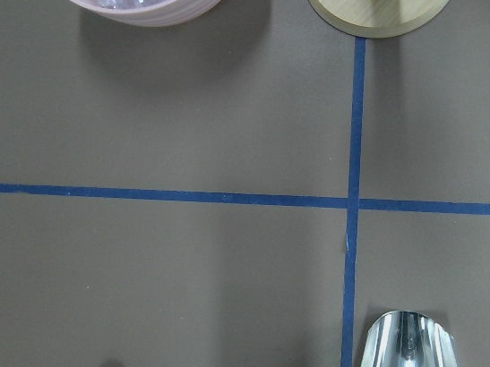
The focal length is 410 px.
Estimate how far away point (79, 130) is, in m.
0.43
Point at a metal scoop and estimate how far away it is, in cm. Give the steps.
Pixel: (408, 366)
Edge pixels: (363, 357), (455, 357)
Apparent span = 455 − 363 = 92 px
True span ≈ 7.8 cm
Depth = focal length × true span ÷ apparent span = 410 × 7.8 ÷ 92 = 34.8 cm
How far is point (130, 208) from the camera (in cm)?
41.3
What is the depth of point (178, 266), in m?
0.40
